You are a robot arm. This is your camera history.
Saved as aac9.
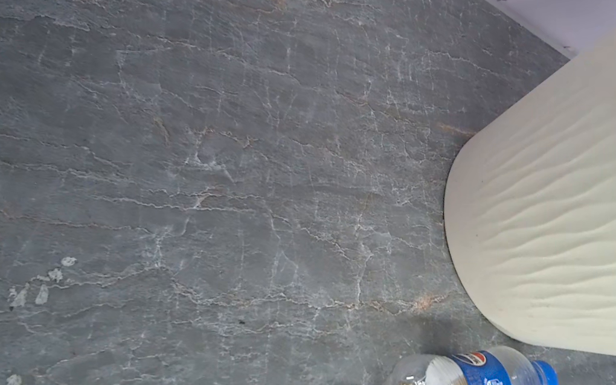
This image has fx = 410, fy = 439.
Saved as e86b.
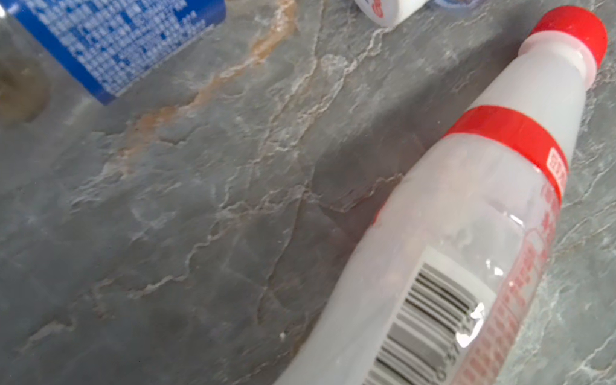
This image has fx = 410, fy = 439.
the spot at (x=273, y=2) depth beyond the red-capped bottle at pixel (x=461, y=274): 6 cm
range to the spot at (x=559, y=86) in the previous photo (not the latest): 26 cm
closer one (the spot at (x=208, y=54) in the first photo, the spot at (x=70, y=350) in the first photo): the spot at (x=70, y=350) in the first photo
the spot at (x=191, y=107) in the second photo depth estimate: 15 cm
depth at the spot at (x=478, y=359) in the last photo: 10 cm
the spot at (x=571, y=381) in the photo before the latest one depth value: 37 cm
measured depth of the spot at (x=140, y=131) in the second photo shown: 15 cm
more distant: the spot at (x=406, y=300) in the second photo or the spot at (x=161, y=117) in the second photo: the spot at (x=161, y=117) in the second photo
